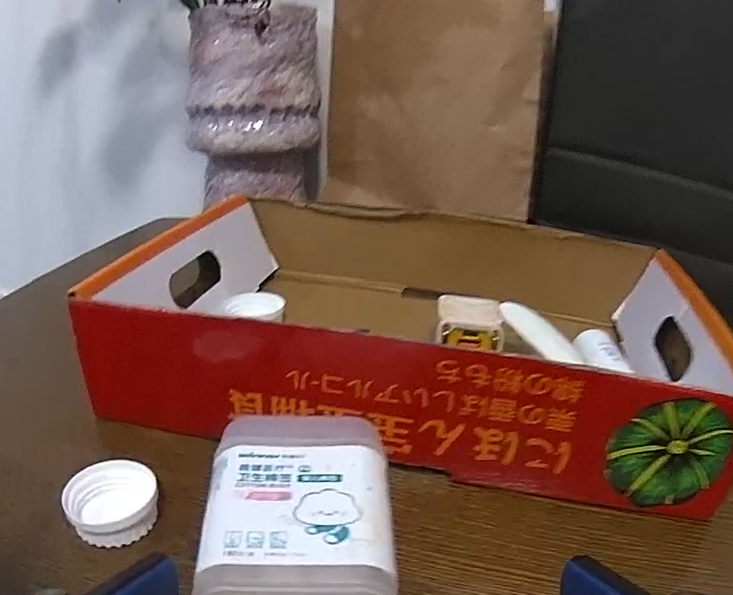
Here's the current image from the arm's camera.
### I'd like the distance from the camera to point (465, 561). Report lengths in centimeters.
21.3

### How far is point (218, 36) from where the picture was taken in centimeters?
49.7

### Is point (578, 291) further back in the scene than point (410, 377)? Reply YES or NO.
YES

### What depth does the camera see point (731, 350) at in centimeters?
25.6

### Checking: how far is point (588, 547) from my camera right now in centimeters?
22.1

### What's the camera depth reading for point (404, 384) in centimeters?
24.1

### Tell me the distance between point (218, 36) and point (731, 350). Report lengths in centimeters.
47.9

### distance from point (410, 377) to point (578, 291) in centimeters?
25.1

